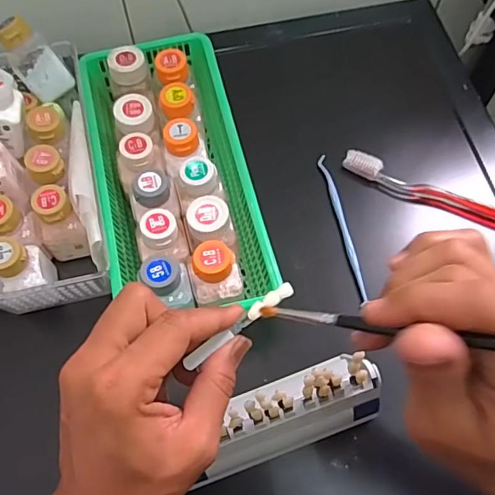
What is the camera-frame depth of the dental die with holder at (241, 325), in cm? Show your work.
Edges: (184, 367), (291, 285)
Actual size parallel to the image plane ≈ 7.8 cm
Apparent size = √((291 − 184)² + (367 − 285)²) = 135 px
Focal length ≈ 480 px
Distance from the camera = focal length × actual size / apparent size = 480 × 7.8 / 135 = 27.7 cm
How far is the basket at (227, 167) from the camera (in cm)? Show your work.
Edges: (155, 40), (208, 304)
Actual size parallel to the image plane ≈ 24.6 cm
Apparent size = √((208 − 155)² + (304 − 40)²) = 269 px
Distance from the camera = focal length × actual size / apparent size = 480 × 24.6 / 269 = 43.9 cm
